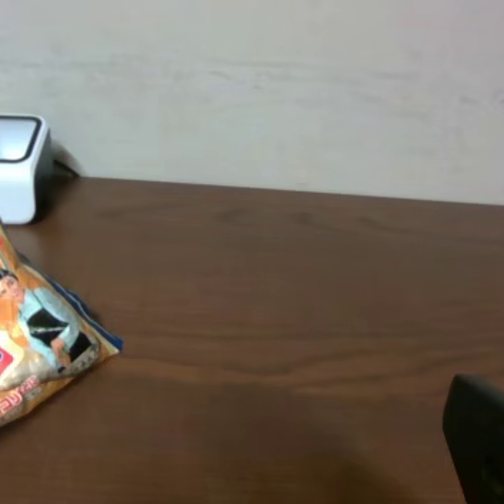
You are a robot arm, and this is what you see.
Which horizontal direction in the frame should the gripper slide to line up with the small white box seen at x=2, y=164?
left
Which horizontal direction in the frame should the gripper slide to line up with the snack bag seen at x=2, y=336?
left
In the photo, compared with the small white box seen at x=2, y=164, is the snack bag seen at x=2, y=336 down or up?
down
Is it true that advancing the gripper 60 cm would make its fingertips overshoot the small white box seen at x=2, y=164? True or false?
true
